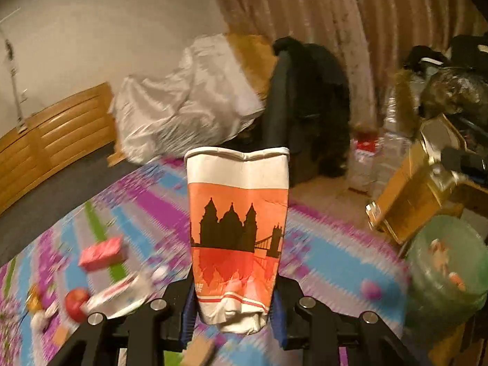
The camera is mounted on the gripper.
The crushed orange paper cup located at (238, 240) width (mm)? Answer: 40
